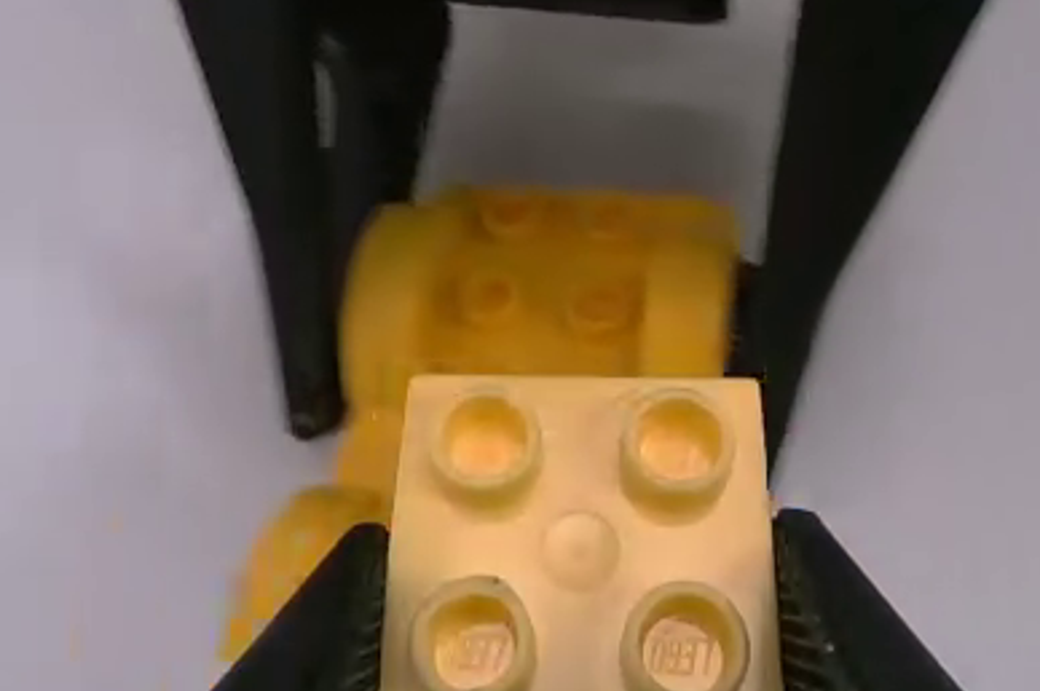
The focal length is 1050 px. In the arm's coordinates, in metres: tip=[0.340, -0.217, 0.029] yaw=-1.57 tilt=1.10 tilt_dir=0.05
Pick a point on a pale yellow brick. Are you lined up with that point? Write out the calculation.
Pale yellow brick: at (580, 553)
Where the gripper would land if lowered vertically: (580, 579)
Offset right in the image ~ 0.000 m
Offset up in the image ~ 0.001 m
Image right, in the arm's axes = (cos(yaw), sin(yaw)) = (cos(-1.57), sin(-1.57)) = (0.001, -1.000)
Image up, in the arm's axes = (-sin(yaw), cos(yaw)) = (1.000, 0.001)
Move = offset right * image right + offset up * image up = 0.000 * (0.001, -1.000) + 0.001 * (1.000, 0.001) = (0.001, 0.000) m
Goal = tip + move = (0.340, -0.217) + (0.001, 0.000) = (0.341, -0.217) m
Length of the move = sqrt(0.001**2 + 0.000**2) = 0.001 m
Lined up (within 0.02 m)? 0.001 < 0.02, so yes
